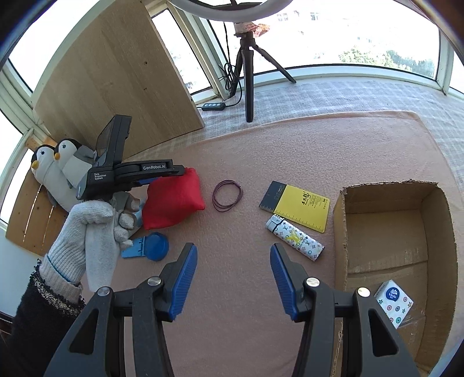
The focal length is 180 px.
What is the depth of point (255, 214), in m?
0.249
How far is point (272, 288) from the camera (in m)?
0.197
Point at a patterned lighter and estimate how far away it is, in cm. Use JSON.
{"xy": [298, 240], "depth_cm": 20.3}
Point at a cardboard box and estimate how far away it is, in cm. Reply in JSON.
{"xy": [384, 237], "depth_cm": 16.4}
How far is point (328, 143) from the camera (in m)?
0.258
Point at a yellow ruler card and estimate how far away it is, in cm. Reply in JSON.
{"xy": [305, 207], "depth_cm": 22.7}
